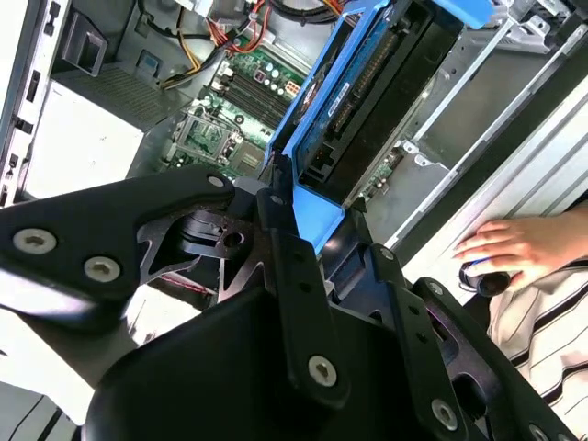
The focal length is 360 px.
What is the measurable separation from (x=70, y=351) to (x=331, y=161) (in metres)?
0.108

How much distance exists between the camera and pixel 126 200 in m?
0.084

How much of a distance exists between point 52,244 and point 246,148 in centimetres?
39.7

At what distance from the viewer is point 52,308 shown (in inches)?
2.39

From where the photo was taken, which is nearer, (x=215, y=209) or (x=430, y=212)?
(x=215, y=209)

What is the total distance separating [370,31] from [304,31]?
294mm

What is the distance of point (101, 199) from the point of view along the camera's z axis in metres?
0.080

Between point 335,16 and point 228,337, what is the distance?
1.168 feet

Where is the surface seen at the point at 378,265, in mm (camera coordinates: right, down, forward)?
(27, 15, 115)

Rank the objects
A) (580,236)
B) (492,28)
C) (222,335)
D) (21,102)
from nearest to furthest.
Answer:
(222,335) → (21,102) → (492,28) → (580,236)

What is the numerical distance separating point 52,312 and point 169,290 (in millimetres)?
327

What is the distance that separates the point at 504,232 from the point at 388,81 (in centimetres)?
43.6

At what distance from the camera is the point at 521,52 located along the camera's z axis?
32.7 centimetres

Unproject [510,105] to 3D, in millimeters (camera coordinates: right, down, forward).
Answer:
(166, -86, 274)

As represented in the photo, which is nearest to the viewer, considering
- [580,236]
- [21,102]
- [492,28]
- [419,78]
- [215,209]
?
[215,209]

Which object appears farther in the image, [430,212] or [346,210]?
[430,212]

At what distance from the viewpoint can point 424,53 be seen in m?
0.128

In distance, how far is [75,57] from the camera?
0.279 meters

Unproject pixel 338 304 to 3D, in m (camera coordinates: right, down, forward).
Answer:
(0.016, 0.030, 0.128)

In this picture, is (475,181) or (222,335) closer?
(222,335)

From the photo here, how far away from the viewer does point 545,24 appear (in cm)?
25.6

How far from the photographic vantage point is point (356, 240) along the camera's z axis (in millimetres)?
131

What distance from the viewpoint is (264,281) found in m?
0.090
